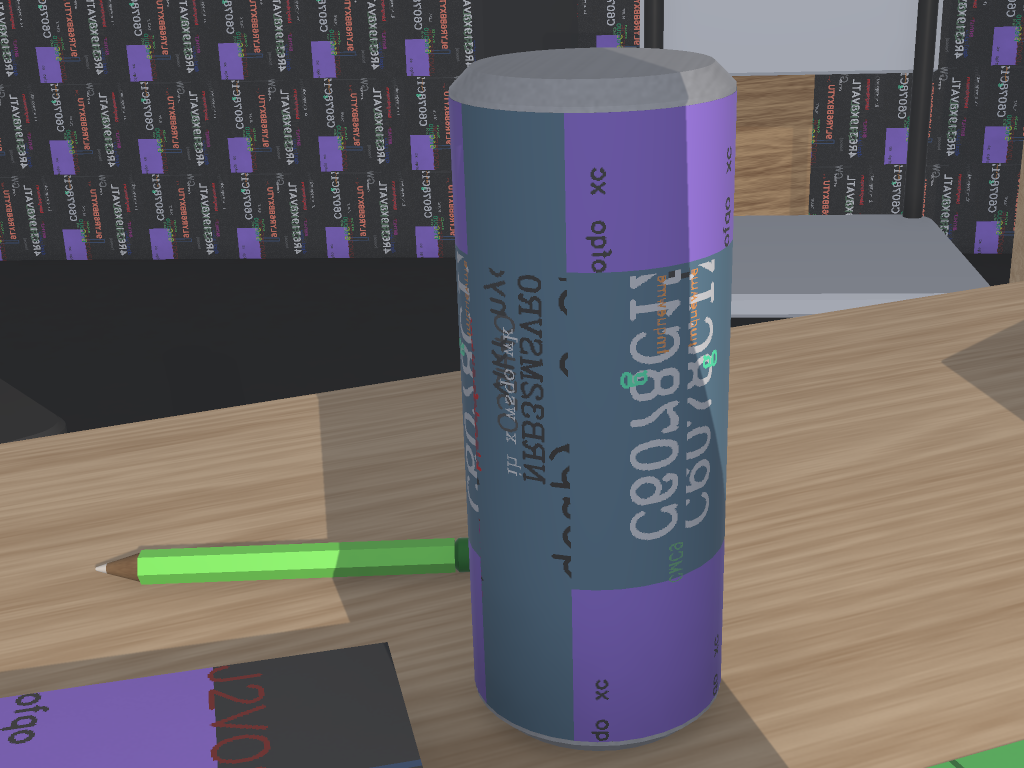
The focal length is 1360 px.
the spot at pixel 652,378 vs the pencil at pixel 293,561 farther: the pencil at pixel 293,561
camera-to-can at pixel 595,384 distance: 24.4 cm
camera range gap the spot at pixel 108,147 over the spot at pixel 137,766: 336.7 cm
